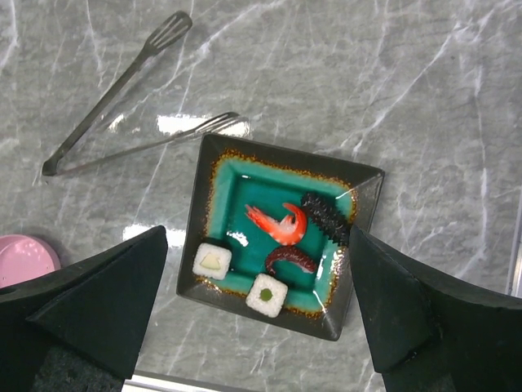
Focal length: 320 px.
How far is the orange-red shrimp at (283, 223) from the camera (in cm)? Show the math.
Actual span ≈ 5.8 cm
Opposite edges: (257, 225), (307, 223)
Span in pixels = √((307 - 257)² + (225 - 223)²) = 50 px
Depth = focal length · actual span / span in pixels = 320 · 5.8 / 50 = 37.1 cm
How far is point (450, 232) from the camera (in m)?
0.363
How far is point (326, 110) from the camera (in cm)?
37.0
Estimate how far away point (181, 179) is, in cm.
40.7
